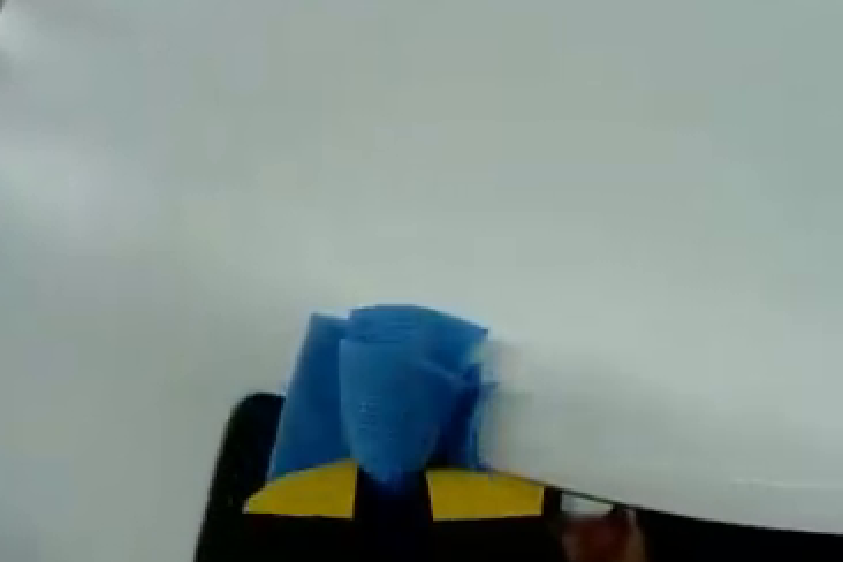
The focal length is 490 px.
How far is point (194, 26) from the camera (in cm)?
22.7
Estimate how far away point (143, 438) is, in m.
0.17
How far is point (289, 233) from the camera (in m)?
0.17
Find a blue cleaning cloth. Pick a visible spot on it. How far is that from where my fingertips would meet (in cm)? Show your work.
Where the fingertips would meet: pixel (409, 444), depth ≈ 12.8 cm
Blue cleaning cloth: pixel (390, 388), depth ≈ 10.5 cm
Ahead = object depth - fingertip depth = 10.5 - 12.8 = -2.3 cm
Right of the fingertips ≈ -0.7 cm
Down from the fingertips ≈ -2.4 cm
Total distance = √(ahead² + right² + down²) = √((-2.3)² + (-0.7)² + (-2.4)²) = 3.4 cm
